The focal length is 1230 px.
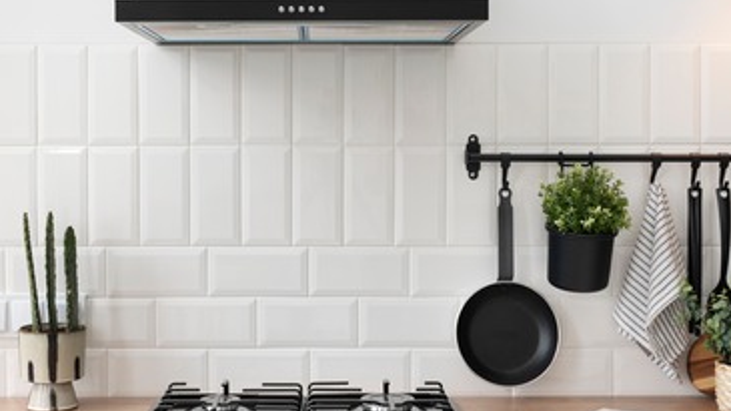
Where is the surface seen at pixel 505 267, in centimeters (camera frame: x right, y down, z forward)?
(30, 13, 266)

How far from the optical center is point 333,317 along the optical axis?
2.68 m

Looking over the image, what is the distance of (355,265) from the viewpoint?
269cm

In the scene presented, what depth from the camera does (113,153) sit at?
8.73ft

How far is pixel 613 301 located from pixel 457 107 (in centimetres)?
55

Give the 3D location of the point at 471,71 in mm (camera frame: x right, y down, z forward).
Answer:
(228, -289, 2690)

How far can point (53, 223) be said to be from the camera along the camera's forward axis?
255 centimetres

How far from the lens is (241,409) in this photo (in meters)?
2.45

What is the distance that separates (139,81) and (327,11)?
2.22ft

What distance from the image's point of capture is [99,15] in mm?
2663

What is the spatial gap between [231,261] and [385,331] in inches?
14.6

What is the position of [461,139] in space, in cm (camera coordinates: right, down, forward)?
(21, -14, 269)

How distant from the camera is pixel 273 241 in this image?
2680mm

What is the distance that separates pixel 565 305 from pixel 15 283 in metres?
1.21

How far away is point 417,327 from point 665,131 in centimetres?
69

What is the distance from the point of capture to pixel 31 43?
2.65 m

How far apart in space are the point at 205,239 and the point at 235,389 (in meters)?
0.34

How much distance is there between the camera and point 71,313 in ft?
8.30
